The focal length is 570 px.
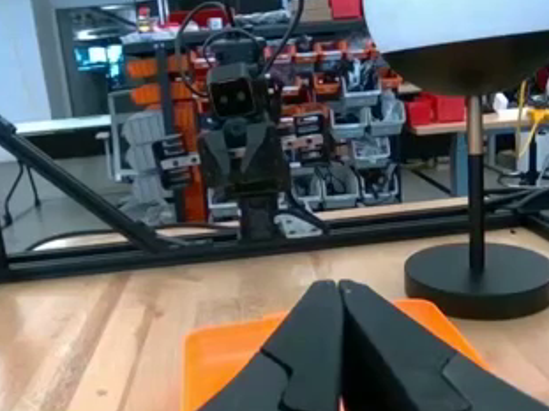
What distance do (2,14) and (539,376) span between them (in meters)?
5.042

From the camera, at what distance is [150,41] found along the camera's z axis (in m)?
2.383

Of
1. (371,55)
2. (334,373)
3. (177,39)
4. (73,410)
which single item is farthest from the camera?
(177,39)

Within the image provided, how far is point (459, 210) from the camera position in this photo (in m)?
0.806

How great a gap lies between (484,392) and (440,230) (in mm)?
731

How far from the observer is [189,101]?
2419mm

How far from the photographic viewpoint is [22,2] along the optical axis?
4.568 meters

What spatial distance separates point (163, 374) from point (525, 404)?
47.0cm

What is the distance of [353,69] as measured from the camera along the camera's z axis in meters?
2.107

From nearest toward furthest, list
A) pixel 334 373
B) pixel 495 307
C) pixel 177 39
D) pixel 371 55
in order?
pixel 334 373 < pixel 495 307 < pixel 371 55 < pixel 177 39

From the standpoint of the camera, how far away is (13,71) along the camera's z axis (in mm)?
4655

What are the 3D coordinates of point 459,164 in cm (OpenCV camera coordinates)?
(77.3, -16.9, 238.7)

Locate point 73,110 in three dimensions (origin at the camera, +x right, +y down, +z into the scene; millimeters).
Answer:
(-1661, -787, 4772)

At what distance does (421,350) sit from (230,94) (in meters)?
0.544

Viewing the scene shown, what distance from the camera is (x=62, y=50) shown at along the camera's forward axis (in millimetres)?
4697

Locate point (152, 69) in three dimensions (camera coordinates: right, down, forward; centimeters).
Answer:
(-51.8, -57.8, 245.5)

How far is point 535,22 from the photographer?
465mm

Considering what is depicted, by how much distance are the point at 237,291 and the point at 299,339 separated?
0.586 m

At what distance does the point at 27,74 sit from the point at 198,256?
448.7cm

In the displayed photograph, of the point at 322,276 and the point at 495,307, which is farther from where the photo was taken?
the point at 322,276

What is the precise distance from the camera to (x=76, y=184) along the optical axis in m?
0.736

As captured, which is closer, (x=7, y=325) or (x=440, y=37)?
(x=440, y=37)

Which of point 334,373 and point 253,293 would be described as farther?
point 253,293
